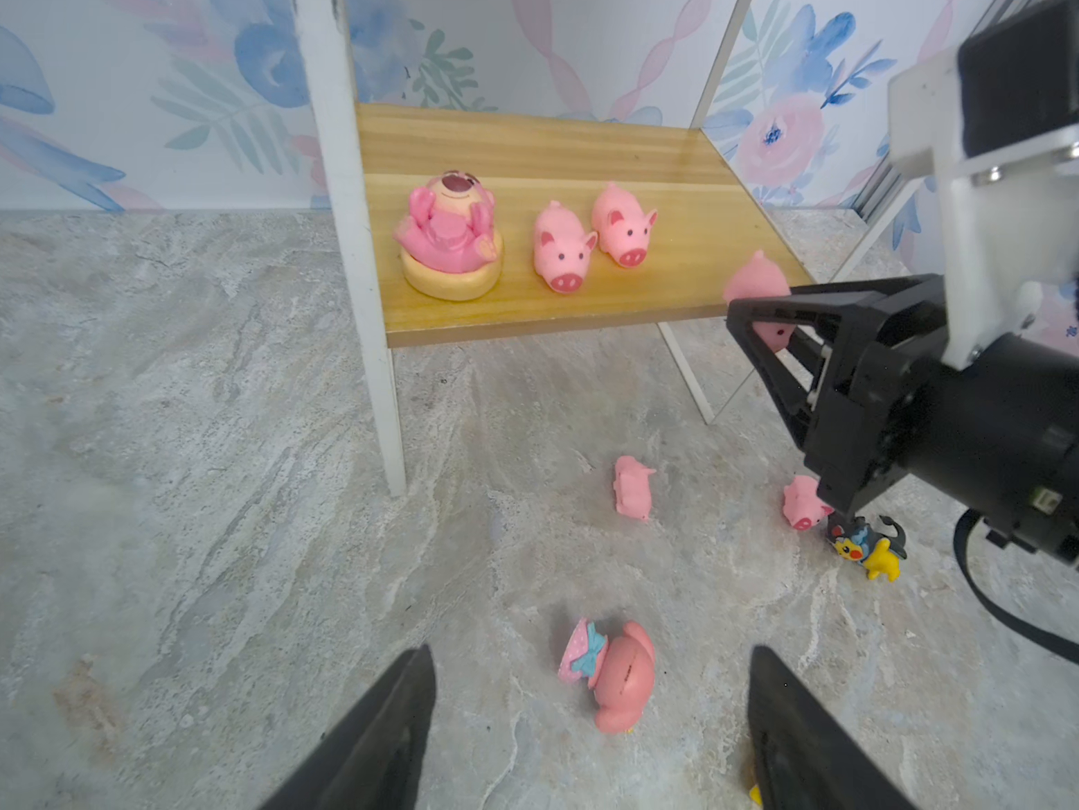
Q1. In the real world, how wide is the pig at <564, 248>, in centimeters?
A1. 3.1 cm

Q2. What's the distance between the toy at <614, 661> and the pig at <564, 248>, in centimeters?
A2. 22.9 cm

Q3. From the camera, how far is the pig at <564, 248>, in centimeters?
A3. 24.5 cm

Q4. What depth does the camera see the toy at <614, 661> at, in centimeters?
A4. 28.4 cm

